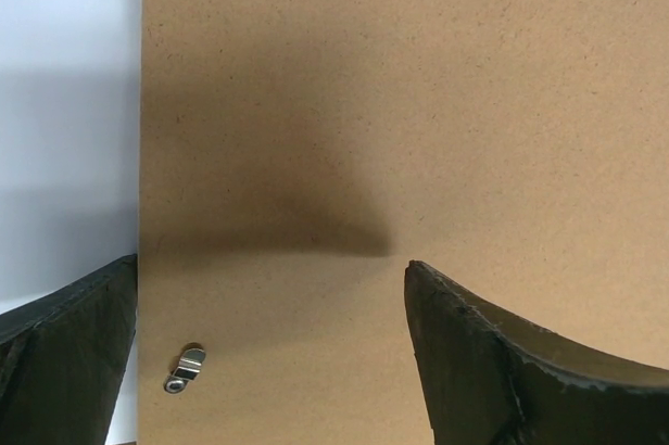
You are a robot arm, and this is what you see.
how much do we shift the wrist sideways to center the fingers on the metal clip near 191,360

0.029m to the left

